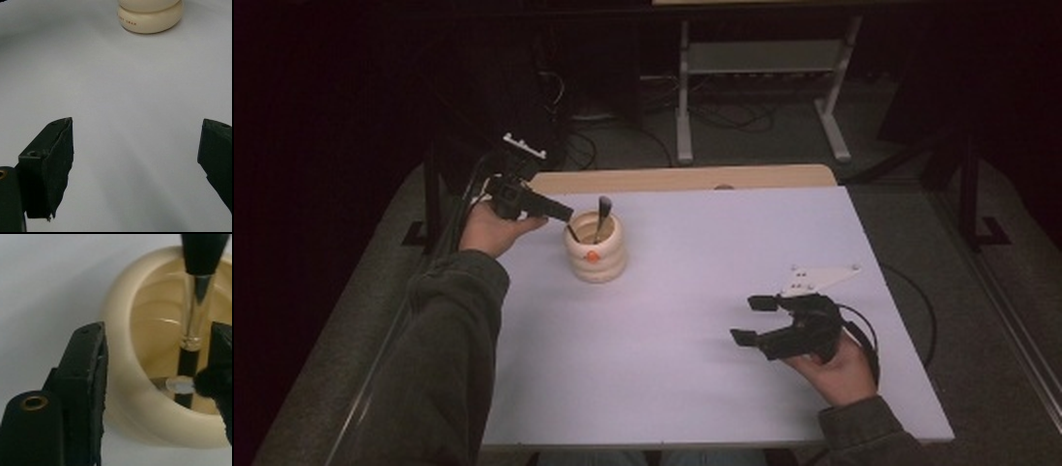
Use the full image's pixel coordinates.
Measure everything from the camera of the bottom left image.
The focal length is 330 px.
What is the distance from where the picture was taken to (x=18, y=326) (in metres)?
0.236

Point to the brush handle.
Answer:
(187, 367)

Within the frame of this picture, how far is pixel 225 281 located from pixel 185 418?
0.082 meters

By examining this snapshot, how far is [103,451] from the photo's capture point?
0.223m

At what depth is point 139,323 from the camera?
0.234 meters

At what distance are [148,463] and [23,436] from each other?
0.584 feet

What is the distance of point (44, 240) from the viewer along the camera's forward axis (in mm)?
257

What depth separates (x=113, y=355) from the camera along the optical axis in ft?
0.468

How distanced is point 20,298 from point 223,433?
0.561 feet

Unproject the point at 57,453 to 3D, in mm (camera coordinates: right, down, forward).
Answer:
(-10, 18, 60)

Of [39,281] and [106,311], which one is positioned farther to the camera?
[39,281]

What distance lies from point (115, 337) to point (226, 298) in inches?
3.20

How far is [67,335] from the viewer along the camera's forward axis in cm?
24.0

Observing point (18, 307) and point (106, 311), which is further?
point (18, 307)

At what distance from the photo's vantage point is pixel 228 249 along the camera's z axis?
28.2 cm

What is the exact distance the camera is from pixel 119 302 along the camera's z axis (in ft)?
0.485

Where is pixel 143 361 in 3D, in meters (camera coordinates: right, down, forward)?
(0.020, 0.008, 0.234)

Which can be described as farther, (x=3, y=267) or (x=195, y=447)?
(x=3, y=267)
